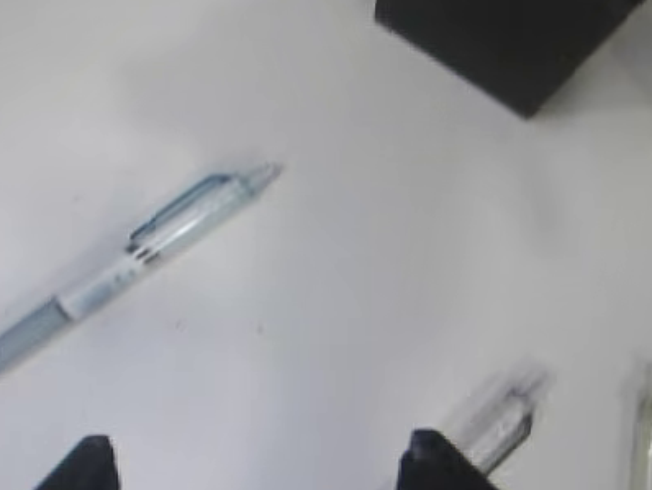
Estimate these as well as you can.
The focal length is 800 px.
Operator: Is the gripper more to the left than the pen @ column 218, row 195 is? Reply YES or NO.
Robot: NO
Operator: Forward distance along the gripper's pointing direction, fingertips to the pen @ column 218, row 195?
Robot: Looks like 7.5 in.
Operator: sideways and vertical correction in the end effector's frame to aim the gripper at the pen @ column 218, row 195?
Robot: It's 0.4 in left and 0.8 in down.
